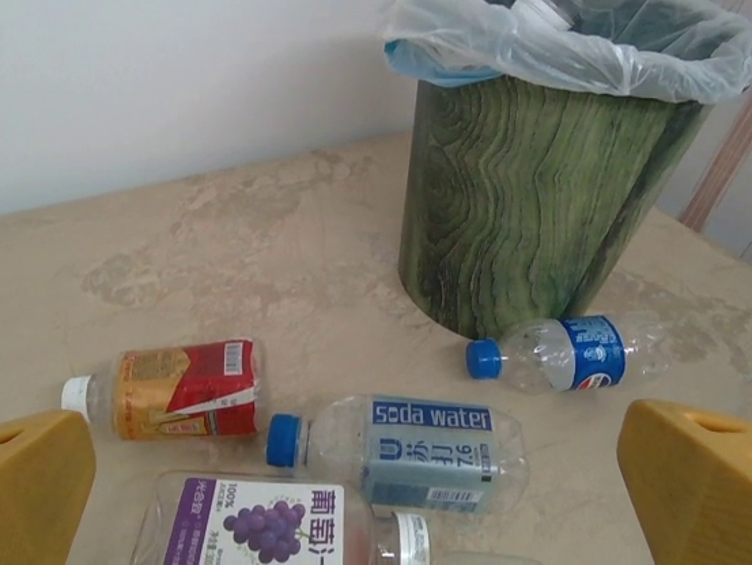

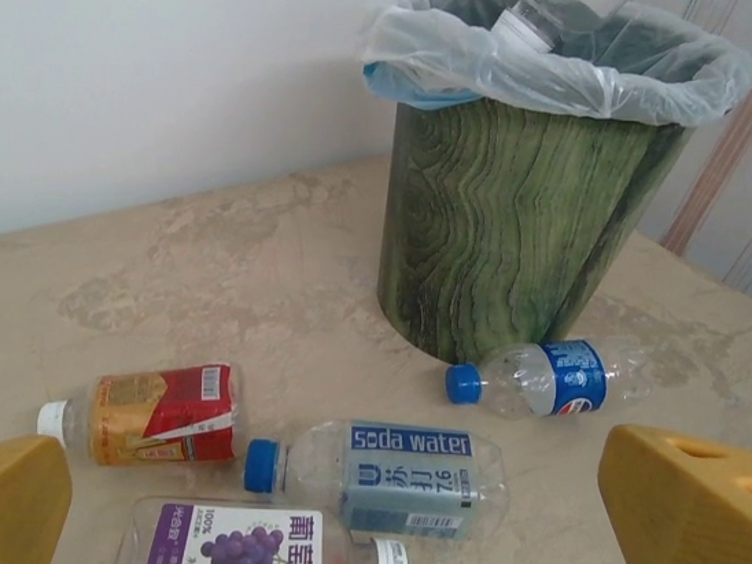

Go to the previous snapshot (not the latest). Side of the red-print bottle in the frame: left.
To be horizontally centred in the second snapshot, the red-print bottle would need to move right.
